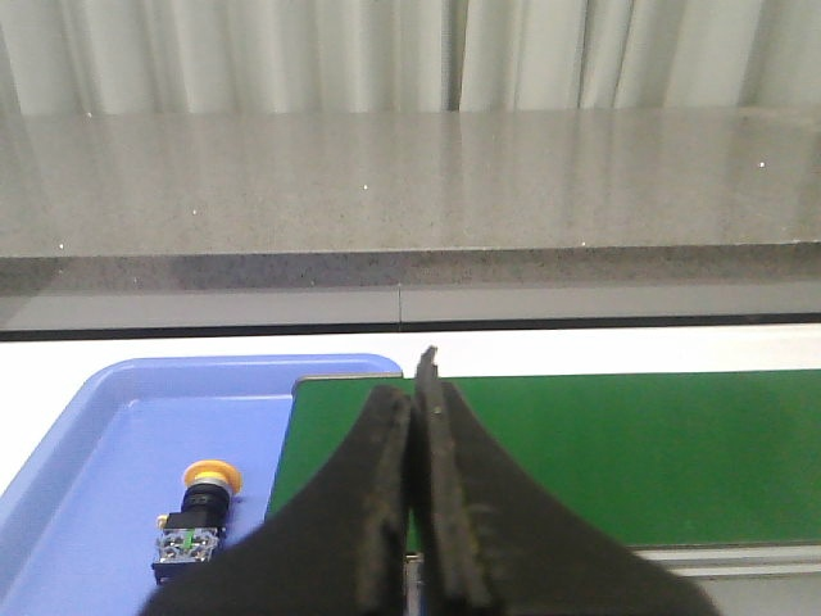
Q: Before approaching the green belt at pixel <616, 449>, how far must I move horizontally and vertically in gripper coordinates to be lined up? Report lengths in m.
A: 0.129 right / 0.160 down
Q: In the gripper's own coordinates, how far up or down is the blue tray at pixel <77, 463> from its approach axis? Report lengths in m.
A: 0.210 down
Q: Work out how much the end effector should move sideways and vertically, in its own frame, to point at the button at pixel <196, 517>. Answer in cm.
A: 12.5 left / 19.4 down
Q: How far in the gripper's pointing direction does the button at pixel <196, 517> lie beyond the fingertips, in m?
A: 0.213
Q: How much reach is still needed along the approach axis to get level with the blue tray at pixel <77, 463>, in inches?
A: 11.4
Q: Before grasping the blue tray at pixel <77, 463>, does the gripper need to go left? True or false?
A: True
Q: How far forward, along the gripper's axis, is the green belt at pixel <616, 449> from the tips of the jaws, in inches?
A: 9.0
